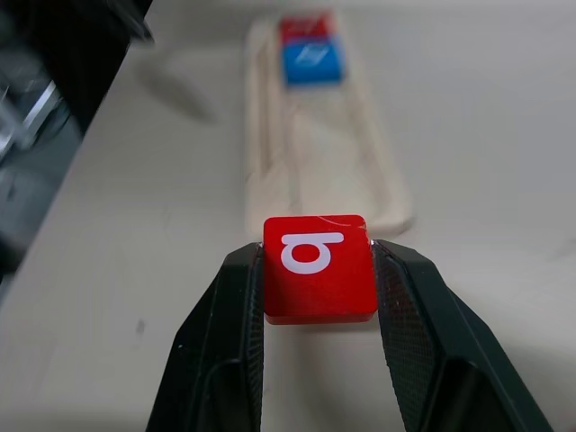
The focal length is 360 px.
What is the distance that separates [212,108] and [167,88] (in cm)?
3.6

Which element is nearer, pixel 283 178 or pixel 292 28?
pixel 283 178

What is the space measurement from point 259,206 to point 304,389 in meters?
0.065

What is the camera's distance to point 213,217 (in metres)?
0.134

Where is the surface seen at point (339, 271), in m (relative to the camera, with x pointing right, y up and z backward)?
(0.015, -0.015, -0.095)

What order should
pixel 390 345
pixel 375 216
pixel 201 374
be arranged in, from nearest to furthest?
pixel 201 374
pixel 390 345
pixel 375 216

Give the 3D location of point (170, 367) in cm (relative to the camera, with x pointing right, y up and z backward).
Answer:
(-1.9, -2.6, -6.0)

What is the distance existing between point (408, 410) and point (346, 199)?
0.080 m

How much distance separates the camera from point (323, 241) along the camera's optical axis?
0.101 m

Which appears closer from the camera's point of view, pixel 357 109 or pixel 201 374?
pixel 201 374

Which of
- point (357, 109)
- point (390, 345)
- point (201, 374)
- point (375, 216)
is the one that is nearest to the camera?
point (201, 374)

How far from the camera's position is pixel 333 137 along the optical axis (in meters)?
0.161

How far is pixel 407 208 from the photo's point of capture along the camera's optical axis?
131 millimetres

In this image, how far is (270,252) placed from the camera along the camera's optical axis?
0.330 feet

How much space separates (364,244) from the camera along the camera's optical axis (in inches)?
3.96

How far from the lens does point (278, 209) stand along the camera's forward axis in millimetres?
133

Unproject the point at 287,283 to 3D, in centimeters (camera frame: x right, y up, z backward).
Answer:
(0.1, -1.8, -9.5)

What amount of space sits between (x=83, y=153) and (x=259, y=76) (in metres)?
0.096

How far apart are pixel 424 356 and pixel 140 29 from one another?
0.477 ft

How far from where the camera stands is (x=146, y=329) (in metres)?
0.109

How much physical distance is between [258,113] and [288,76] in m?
0.031

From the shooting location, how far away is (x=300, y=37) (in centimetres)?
20.2

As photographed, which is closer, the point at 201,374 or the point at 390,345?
the point at 201,374
